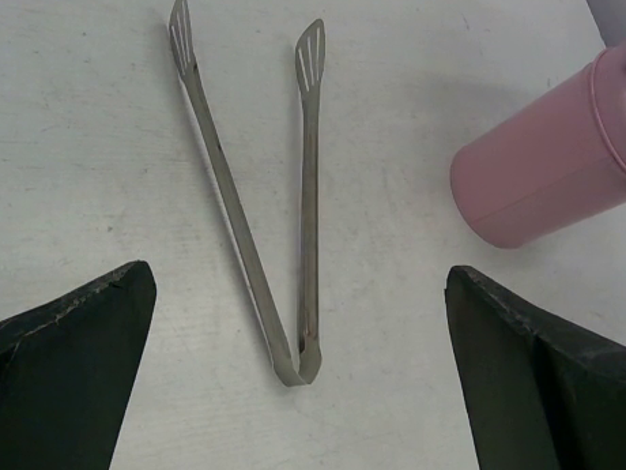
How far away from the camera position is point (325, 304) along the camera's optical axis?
1.219 feet

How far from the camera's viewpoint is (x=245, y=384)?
32.7 centimetres

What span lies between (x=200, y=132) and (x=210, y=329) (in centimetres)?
13.5

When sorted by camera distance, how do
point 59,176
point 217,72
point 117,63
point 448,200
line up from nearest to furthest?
point 59,176 → point 117,63 → point 217,72 → point 448,200

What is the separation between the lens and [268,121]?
15.73 inches

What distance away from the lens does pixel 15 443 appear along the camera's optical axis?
0.09 m

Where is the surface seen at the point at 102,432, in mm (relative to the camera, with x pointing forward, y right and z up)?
(121, -47, -44)

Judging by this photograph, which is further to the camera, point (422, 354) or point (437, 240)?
point (437, 240)

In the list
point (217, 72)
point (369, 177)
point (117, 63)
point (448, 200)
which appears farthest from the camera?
point (448, 200)

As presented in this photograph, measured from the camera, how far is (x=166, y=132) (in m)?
0.36

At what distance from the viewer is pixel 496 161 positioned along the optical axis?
42.7 centimetres

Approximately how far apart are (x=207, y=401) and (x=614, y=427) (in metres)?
0.28

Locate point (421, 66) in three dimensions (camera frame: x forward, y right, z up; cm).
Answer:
(50.7, 10.4, 16.2)

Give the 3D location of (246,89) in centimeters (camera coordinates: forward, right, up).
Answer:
(39.9, -5.0, 11.0)

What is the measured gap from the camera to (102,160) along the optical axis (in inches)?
12.98

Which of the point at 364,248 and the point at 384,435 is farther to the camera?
the point at 364,248

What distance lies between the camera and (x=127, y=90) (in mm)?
353

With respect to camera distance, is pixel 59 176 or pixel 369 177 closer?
pixel 59 176

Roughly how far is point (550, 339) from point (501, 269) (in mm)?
397

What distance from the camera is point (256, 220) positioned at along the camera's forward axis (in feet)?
1.20

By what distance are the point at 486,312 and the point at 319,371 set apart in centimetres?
25.1

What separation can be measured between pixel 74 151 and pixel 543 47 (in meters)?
0.55

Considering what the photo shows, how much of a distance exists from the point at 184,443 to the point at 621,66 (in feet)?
1.18
